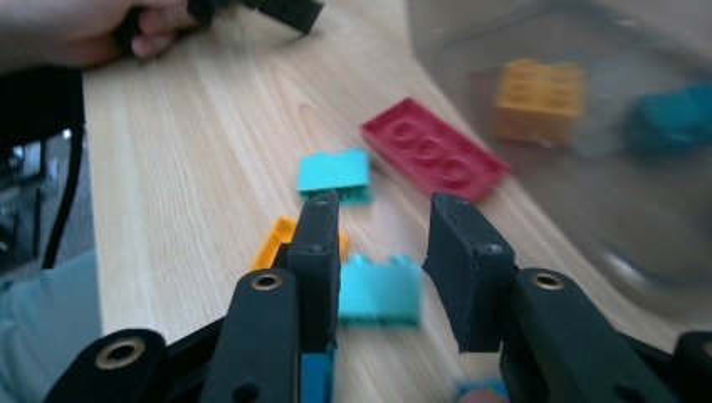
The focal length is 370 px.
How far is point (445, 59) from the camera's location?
0.707 ft

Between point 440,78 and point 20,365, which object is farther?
point 20,365

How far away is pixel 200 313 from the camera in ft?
0.49

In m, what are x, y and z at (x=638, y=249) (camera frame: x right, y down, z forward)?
(0.105, 0.018, 0.134)

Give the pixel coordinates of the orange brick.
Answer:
[279,240]

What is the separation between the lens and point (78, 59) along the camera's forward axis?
26.7 cm

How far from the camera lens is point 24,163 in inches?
51.75

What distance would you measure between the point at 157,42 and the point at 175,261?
0.18m

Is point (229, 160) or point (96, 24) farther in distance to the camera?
point (96, 24)

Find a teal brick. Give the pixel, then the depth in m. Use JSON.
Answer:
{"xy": [378, 291], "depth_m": 0.126}

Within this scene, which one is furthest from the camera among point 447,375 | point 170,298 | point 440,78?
point 440,78

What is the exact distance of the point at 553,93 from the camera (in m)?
0.15

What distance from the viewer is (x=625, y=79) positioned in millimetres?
183

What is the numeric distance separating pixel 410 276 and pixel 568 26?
191mm

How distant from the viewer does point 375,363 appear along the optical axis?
127 mm

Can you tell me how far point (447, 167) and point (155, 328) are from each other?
0.14 metres

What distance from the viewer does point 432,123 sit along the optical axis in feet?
0.57

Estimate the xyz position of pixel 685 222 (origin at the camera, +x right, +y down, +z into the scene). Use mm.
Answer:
(125, 8, 137)

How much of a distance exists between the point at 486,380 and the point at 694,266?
0.09m
